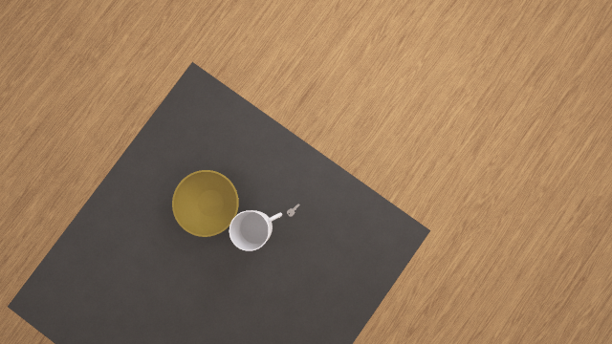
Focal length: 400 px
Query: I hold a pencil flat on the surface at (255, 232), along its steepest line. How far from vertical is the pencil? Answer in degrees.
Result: approx. 90 degrees
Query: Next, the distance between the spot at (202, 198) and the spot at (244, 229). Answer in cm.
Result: approx. 14.6 cm
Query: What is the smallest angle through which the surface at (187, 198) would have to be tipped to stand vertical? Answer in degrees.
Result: approx. 48 degrees
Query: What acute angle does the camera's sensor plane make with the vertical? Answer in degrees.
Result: approx. 85 degrees
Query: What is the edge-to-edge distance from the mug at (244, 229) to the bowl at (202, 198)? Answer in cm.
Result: approx. 0.8 cm
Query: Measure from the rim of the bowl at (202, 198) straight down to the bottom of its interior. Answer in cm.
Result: approx. 5.6 cm
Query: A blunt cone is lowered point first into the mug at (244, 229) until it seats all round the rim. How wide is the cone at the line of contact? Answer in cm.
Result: approx. 9.3 cm
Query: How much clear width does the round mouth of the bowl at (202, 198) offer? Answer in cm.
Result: approx. 16.5 cm
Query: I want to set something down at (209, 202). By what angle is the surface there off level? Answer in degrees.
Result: approx. 0 degrees
